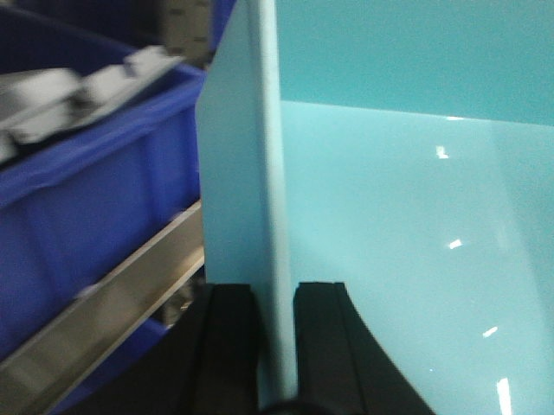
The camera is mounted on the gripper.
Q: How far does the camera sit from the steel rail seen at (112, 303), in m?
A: 0.478 meters
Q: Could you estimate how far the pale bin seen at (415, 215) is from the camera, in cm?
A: 23.1 centimeters
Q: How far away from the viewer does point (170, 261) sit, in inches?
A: 21.5 inches
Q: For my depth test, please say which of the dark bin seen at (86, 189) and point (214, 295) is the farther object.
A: the dark bin seen at (86, 189)
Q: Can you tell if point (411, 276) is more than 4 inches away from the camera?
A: yes
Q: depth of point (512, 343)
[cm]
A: 22.1 centimeters
